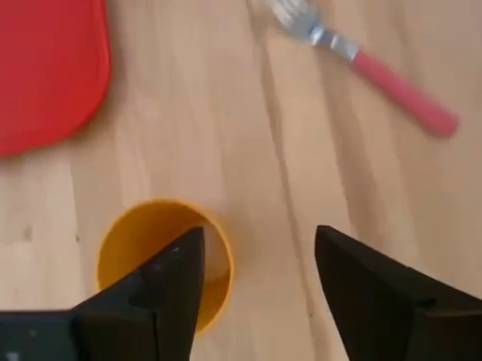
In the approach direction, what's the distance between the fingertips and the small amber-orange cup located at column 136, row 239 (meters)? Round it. Close to 0.10 m.
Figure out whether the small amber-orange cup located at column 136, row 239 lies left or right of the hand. Going by the photo, left.
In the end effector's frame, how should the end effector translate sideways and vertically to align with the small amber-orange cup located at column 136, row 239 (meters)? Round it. It's 0.08 m left and 0.06 m down in the gripper's frame.
